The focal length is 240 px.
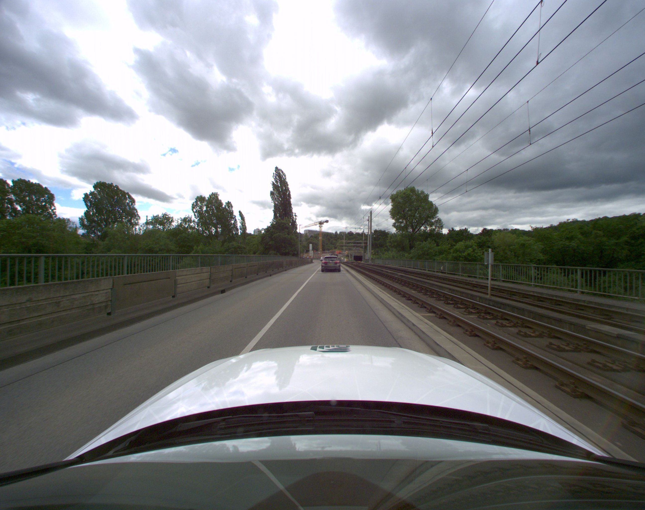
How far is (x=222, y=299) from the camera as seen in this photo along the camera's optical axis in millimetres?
8203

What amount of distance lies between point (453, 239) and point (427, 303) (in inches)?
3093

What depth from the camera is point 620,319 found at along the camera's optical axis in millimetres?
6044

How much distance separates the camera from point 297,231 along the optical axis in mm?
60455

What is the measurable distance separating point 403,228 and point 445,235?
501 inches

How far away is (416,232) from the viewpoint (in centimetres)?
7884

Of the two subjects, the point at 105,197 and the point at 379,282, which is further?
the point at 105,197

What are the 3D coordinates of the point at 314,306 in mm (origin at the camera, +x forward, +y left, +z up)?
(7126, 381, -1536)

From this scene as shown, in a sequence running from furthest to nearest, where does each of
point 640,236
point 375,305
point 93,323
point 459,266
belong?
1. point 640,236
2. point 459,266
3. point 375,305
4. point 93,323

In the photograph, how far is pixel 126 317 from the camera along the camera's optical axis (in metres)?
5.24

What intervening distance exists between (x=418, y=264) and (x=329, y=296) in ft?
65.5

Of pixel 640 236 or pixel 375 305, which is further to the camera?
pixel 640 236

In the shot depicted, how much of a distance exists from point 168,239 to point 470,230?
86.7 meters

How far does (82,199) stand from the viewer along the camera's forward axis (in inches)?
2930

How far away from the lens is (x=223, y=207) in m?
74.5

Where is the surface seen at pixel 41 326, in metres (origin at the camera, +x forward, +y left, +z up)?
(3.92, 4.64, -1.16)

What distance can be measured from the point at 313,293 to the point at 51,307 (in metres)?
6.85

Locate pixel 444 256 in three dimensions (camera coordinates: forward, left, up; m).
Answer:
(68.95, -33.66, -0.84)

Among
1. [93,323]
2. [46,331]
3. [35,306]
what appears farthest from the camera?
[93,323]

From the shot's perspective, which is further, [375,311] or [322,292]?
[322,292]

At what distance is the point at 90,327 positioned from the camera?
4477mm

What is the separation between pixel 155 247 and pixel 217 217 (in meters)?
16.8

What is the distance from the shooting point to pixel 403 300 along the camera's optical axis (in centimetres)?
811
